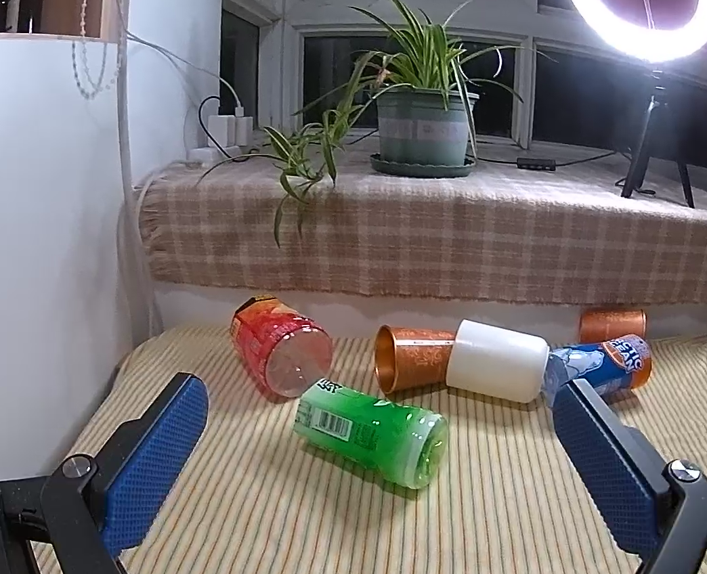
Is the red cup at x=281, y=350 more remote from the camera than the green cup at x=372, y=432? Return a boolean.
True

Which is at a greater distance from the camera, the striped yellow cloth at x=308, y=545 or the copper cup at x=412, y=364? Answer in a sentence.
It would be the copper cup.

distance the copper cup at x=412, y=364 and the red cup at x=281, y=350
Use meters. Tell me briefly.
approx 0.126 m

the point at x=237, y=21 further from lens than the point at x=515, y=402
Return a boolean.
True

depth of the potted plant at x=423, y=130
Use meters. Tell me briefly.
Looks like 0.509 m.

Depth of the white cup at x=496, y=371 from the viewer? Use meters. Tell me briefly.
0.389 m.

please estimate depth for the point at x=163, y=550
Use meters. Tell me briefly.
Around 0.243 m.

